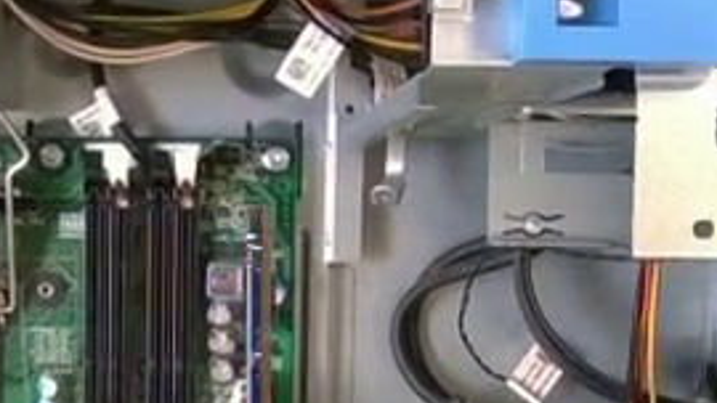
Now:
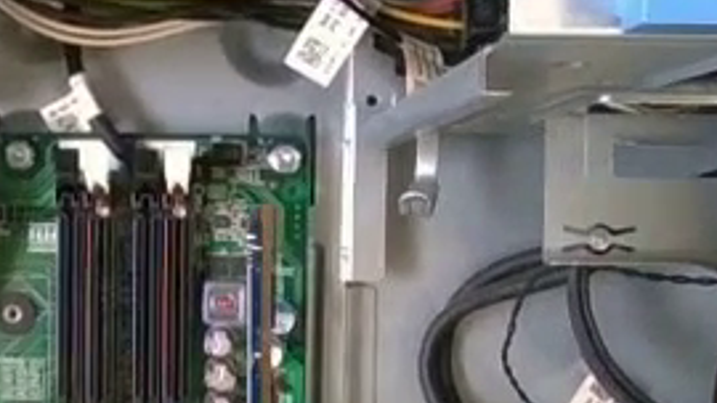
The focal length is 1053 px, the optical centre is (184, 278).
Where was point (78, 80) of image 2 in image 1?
[101, 92]
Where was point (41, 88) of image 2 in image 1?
[69, 98]
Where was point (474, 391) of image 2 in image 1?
[437, 356]
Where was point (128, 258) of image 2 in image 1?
[144, 242]
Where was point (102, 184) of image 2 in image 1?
[122, 180]
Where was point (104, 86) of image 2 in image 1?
[123, 97]
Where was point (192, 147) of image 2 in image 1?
[197, 148]
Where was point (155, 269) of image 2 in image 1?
[166, 251]
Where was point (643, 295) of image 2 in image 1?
[578, 273]
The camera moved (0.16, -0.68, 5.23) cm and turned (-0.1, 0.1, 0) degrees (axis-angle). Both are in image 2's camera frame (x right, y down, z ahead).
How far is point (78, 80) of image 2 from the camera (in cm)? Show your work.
Same point in image 1: (101, 92)
Lens distortion: small
With the camera's turn undone = (101, 92) rotated by (0.1, -0.1, 0) degrees = (99, 90)
Shift in x = 99 - 78 = 21 px
Pixels from centre = 99 - 184 = -85 px
Depth = (focal length * move right - pixels from centre * move ahead) / shift = (1053 * 0.16 - (-85) * 5.23) / 21 = (168.48 - (-444.55)) / 21 = 613.03 / 21 = 29.2 cm
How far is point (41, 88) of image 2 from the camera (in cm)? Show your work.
Same point in image 1: (69, 98)
Lens distortion: small
With the camera's turn undone = (69, 98) rotated by (0.1, -0.1, 0) degrees = (67, 96)
Shift in x = 67 - 41 = 26 px
Pixels from centre = 67 - 184 = -117 px
Depth = (focal length * move right - pixels from centre * move ahead) / shift = (1053 * 0.16 - (-117) * 5.23) / 26 = (168.48 - (-611.91)) / 26 = 780.39 / 26 = 30.0 cm
